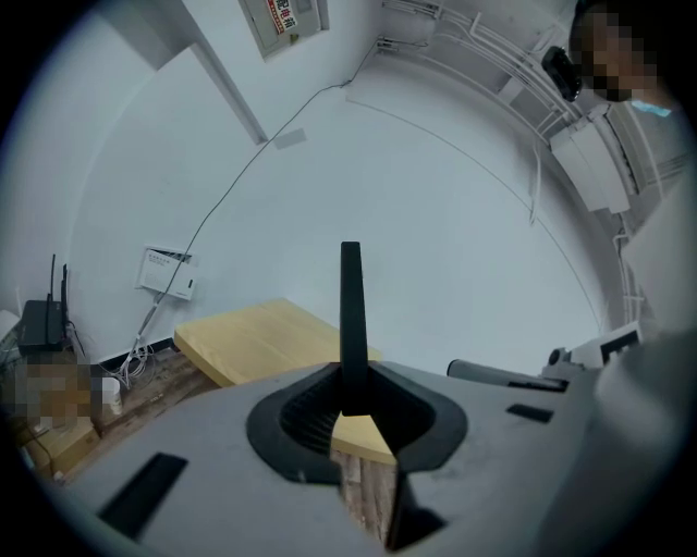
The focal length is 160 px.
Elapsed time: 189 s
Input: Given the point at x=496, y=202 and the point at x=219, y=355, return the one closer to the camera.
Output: Depth-wise, of the point at x=496, y=202 and the point at x=219, y=355, the nearer is the point at x=219, y=355.
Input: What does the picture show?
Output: It shows a wide fisheye view of a white-walled room with a light wooden surface, seen from a camera on a grey and black gripper.
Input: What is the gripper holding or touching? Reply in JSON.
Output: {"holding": null, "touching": null}
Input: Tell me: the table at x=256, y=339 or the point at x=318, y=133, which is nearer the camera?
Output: Looking at the table at x=256, y=339 and the point at x=318, y=133, what sits nearer the lens is the table at x=256, y=339.
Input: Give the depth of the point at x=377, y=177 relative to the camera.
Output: The point at x=377, y=177 appears at a camera distance of 81.3 cm.
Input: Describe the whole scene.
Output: A fisheye view looks past a grey and black gripper toward a plain white wall in a room with a wood-look floor. A light wooden surface stands near the wall, with a black device with antennas, cables and a cardboard box to the left. Pipes run along the upper right, where a person's pixelated face is partly in view.
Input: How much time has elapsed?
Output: 189 seconds
